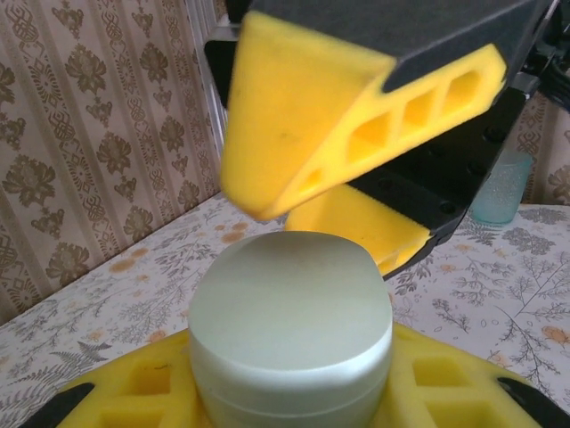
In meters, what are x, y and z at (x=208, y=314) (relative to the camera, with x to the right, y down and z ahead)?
(-0.014, 0.017, 0.061)

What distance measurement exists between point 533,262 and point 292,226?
416mm

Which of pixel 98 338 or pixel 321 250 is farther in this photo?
pixel 98 338

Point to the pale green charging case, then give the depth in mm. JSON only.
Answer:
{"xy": [293, 314], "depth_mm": 59}

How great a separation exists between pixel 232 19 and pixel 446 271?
0.39m

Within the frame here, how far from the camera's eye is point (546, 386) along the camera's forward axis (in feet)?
0.90

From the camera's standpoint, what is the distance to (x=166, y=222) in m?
0.71

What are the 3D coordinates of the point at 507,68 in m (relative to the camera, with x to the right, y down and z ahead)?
(0.045, -0.030, 0.070)

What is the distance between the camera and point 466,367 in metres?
0.06

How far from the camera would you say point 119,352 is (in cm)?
37.3

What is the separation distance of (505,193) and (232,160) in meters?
0.53

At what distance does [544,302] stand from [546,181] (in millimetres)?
323

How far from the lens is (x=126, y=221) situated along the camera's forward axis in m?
0.63

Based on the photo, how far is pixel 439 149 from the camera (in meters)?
0.13

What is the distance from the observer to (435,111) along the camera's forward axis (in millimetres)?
69

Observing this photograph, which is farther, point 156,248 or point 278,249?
point 156,248

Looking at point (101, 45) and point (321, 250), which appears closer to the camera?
point (321, 250)

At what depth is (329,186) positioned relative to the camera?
7.2 cm
